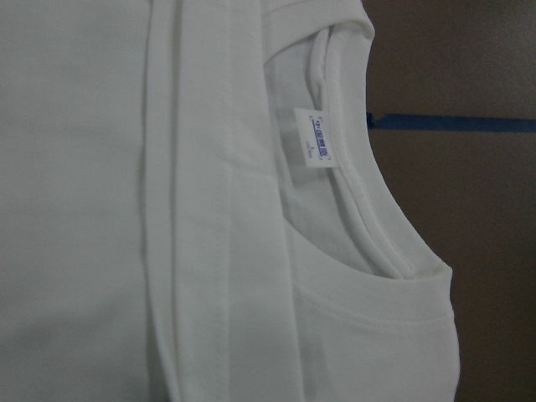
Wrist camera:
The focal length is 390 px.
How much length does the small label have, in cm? 3.0 centimetres
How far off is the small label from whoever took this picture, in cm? 19.4 centimetres
